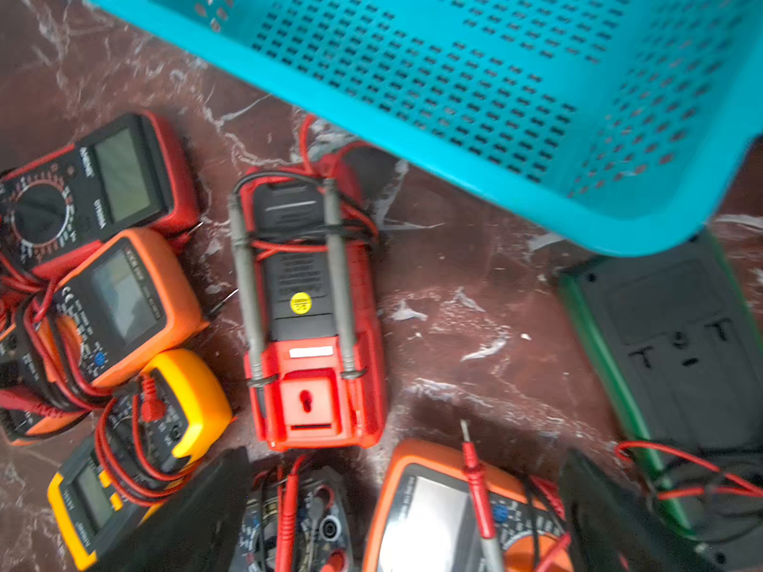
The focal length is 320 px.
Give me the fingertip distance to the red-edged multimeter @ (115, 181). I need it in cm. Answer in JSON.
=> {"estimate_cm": 28.3}
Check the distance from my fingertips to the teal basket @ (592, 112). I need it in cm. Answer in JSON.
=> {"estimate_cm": 24.7}
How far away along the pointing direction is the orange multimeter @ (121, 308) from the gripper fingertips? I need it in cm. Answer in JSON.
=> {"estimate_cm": 12.5}
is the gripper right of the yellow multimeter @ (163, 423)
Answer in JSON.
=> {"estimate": true}
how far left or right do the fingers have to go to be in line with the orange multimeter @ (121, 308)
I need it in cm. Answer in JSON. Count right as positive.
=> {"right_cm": -19.1}
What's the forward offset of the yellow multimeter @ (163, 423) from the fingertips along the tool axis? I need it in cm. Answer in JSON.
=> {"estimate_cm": 8.5}
